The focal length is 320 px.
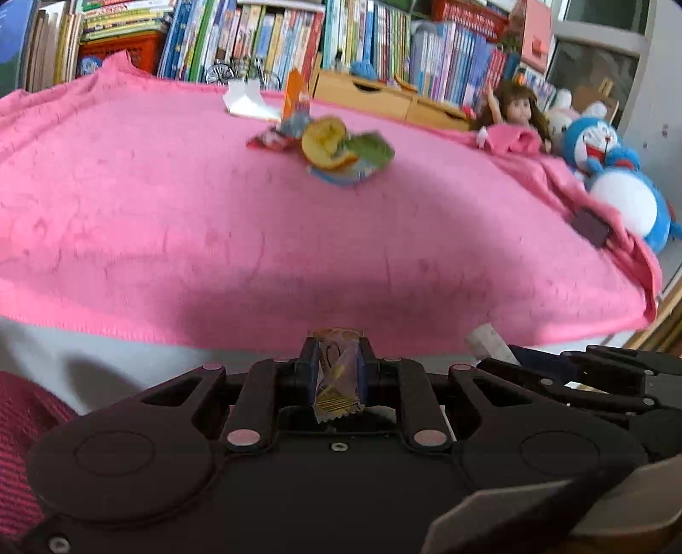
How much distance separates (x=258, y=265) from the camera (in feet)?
0.599

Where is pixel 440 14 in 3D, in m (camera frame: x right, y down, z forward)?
(0.271, -0.675, 0.607)

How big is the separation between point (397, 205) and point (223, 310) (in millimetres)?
177

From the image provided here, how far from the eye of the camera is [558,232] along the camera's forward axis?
38.3cm

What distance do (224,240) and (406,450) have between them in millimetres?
157

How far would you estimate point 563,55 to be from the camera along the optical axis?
0.684 metres

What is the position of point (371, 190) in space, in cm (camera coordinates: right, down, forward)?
(3.1, -7.5, 29.4)

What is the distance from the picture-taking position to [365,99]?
67.5cm

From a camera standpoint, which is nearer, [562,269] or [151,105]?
[562,269]

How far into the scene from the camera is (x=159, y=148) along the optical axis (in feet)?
0.865

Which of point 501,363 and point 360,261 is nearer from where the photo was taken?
point 501,363

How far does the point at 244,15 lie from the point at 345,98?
1.056 feet

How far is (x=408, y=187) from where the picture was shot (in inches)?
12.91

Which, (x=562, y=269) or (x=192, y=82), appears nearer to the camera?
(x=562, y=269)

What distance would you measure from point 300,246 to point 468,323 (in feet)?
0.472

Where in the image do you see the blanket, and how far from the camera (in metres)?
(170, 204), 0.194 metres

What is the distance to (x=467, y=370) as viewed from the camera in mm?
90

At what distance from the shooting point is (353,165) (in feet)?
0.956

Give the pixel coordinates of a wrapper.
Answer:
[336, 379]
